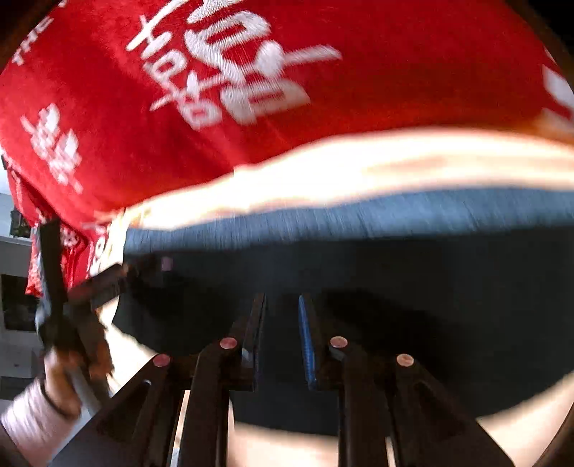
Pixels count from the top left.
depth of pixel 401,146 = 15.2 centimeters
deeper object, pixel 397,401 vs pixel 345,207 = pixel 345,207
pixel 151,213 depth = 31.9 centimeters
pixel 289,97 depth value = 15.0 centimeters
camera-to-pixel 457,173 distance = 13.0 centimeters
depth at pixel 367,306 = 13.8 centimeters
